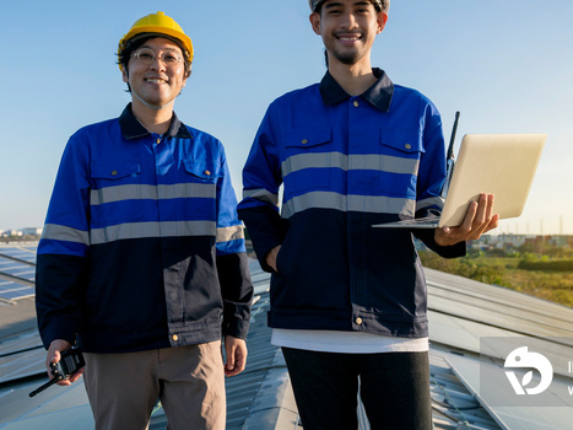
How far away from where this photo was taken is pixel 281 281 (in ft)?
5.90

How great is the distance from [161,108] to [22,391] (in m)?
4.68

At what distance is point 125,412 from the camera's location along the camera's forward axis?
213 cm

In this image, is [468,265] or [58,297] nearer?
[58,297]

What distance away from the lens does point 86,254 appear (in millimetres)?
2244

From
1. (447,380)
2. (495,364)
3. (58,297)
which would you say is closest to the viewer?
(58,297)

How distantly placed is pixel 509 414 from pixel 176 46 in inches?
129

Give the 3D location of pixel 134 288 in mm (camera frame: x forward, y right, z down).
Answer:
(2178, -638, 305)

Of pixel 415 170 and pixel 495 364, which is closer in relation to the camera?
pixel 415 170

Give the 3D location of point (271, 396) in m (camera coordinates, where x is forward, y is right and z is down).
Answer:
(3.38, -0.09, 1.17)

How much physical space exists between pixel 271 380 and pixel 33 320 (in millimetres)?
12551

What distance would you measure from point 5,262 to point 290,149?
2180 cm

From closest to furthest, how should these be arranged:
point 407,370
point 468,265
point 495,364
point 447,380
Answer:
point 407,370
point 447,380
point 495,364
point 468,265

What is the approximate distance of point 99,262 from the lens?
221 cm

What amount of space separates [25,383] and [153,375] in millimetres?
4771

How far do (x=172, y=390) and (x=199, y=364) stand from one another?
0.51ft

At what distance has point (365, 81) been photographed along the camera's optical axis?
1964 mm

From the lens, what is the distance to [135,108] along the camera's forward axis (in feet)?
8.02

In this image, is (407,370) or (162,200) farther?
(162,200)

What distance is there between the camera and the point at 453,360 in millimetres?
5028

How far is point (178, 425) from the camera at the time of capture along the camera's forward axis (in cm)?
217

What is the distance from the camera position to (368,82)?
6.45ft

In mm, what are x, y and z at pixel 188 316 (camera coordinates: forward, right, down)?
(2207, -416, 428)
